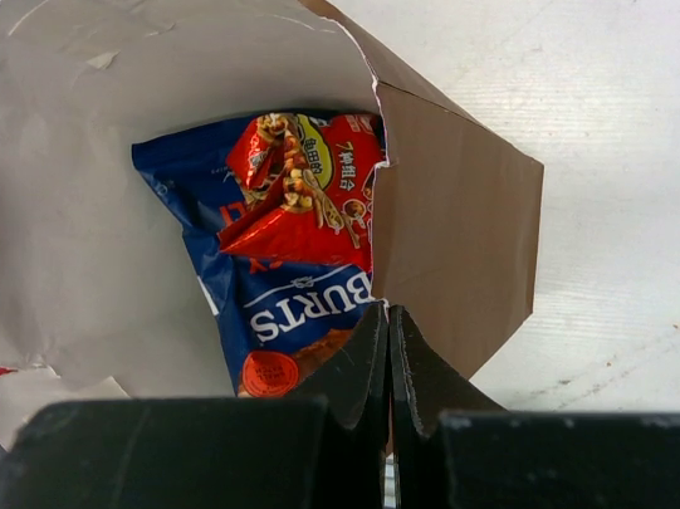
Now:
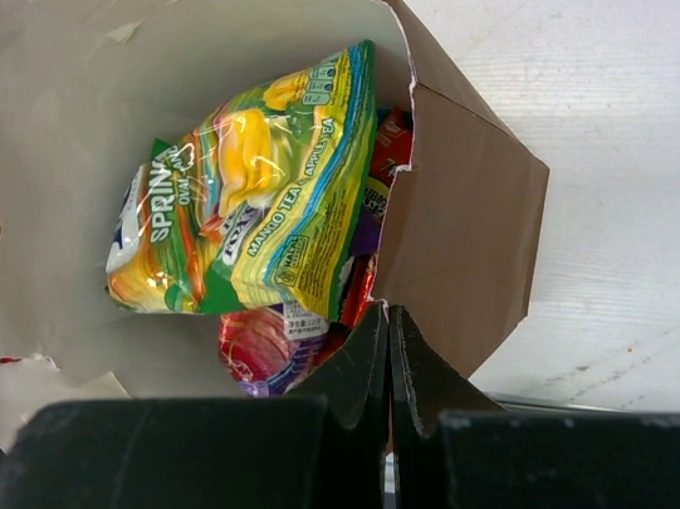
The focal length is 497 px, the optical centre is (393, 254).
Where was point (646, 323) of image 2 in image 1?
[624, 338]
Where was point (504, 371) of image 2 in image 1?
[490, 383]
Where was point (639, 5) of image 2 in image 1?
[613, 42]
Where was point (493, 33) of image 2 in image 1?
[479, 64]
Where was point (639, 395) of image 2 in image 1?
[617, 407]
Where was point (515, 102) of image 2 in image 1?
[500, 129]
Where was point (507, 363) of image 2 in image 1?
[492, 377]
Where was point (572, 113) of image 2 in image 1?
[553, 140]
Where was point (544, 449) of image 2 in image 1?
on the gripper
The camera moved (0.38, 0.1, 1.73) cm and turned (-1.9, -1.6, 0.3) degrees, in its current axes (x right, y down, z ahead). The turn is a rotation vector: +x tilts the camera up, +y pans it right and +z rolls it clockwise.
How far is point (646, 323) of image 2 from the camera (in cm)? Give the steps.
Same point in image 1: (624, 338)
Lens distortion: small
Without the rotation = (624, 338) rotated by (1.9, 1.6, -0.3) degrees = (640, 321)
Disparity in x = 640 - 646 = -6 px, too small to triangulate
Depth by eye ~ 37.9 cm
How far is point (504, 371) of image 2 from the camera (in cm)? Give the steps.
Same point in image 1: (490, 383)
Lens distortion: small
Without the rotation = (490, 383) rotated by (1.9, 1.6, -0.3) degrees = (504, 366)
Disparity in y = 366 - 371 = -5 px, too small to triangulate
Depth by eye ~ 41.0 cm
